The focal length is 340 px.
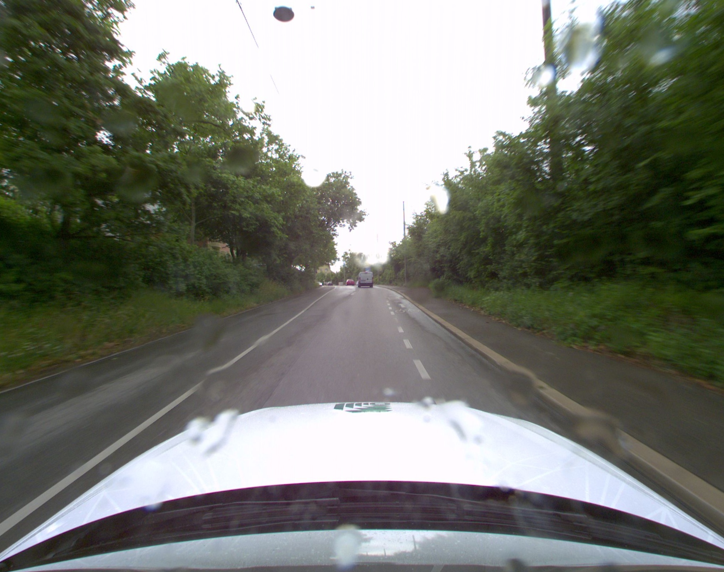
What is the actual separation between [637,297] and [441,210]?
12.7 m

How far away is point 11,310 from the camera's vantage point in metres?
7.67

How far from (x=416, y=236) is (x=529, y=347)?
2257cm

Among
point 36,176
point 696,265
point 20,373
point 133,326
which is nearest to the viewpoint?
point 696,265

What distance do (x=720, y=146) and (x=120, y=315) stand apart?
12.2 m

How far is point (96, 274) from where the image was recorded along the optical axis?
10.3m

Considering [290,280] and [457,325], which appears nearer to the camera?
[457,325]

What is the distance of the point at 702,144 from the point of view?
14.9ft

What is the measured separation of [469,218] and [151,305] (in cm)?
1260

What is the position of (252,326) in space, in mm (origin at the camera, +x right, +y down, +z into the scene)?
(-3661, 1328, 11509)

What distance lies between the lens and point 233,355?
7.19m

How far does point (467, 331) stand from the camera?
838cm

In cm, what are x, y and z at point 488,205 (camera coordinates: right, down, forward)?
(438, -276, 1184)

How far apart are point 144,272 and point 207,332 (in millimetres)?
4414

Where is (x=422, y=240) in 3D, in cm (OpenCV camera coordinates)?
(446, -337, 2544)

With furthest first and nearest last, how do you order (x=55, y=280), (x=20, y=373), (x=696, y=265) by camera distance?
(x=55, y=280)
(x=20, y=373)
(x=696, y=265)

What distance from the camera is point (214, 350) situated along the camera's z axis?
777 centimetres

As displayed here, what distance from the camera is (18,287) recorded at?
708 centimetres

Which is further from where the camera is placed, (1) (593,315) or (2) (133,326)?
(2) (133,326)

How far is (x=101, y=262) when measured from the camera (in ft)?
37.8

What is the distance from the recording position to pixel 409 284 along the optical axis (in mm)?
35893

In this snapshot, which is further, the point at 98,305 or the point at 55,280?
the point at 98,305

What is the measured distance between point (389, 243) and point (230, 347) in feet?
162
